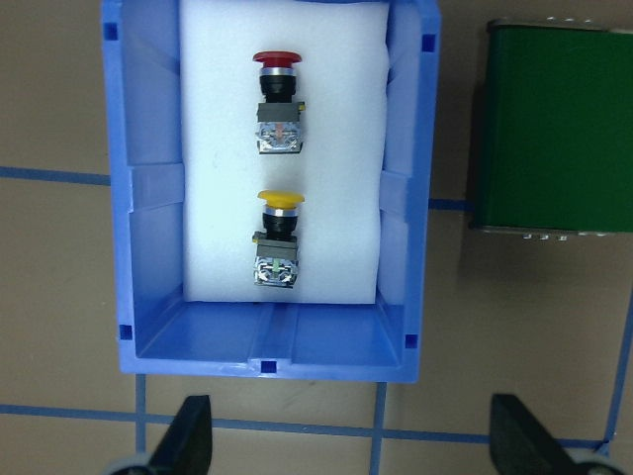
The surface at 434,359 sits 46 cm from the camera.
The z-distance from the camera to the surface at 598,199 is 37 cm.
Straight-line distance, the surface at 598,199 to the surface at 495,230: 8 cm.
